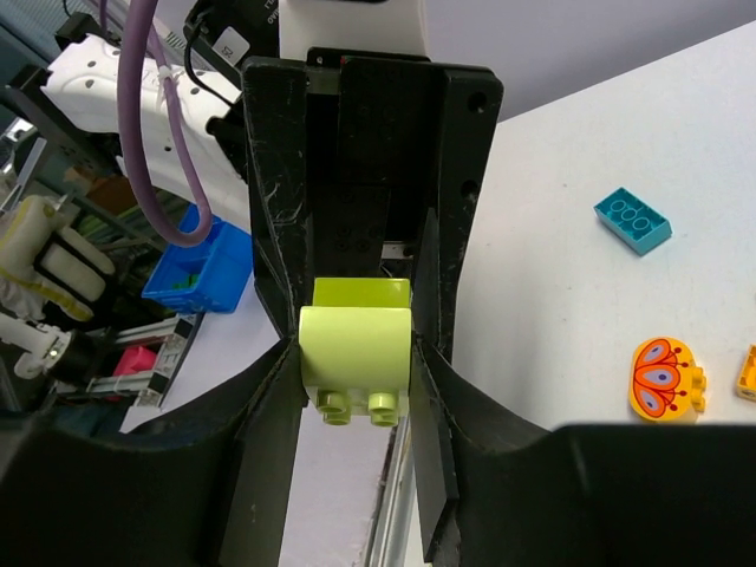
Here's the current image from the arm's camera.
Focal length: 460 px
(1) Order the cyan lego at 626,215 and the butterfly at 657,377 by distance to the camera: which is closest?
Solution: butterfly
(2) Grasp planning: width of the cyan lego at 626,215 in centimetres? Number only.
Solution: 4
